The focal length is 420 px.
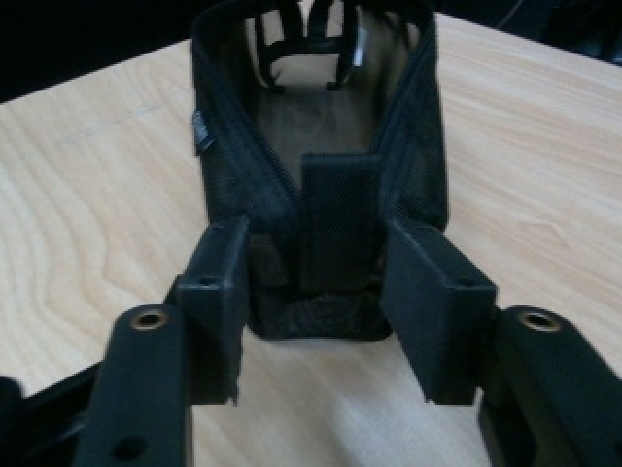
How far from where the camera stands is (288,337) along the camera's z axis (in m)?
0.156

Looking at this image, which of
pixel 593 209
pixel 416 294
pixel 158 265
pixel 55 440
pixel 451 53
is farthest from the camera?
pixel 451 53

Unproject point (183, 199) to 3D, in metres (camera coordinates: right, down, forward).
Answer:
(-0.066, -0.018, 0.214)

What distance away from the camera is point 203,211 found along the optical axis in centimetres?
20.8

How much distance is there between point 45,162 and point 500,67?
12.39 inches

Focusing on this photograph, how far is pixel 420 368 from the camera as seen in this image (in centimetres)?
8.5

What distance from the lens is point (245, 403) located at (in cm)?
14.3

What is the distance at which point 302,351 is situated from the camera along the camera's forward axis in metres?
0.157

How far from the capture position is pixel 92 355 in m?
0.153

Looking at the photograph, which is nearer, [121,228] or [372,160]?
[372,160]

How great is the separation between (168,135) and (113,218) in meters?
0.076

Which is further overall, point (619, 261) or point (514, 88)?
point (514, 88)

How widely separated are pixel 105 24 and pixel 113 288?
0.323 metres

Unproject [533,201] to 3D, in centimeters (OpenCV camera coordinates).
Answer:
(10.9, -1.6, 21.6)

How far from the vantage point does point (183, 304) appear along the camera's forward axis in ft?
0.232

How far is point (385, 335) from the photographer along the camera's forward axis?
6.29 inches

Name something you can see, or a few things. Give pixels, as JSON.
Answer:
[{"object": "pouch", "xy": [321, 146]}]

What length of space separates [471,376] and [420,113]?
7.2 cm
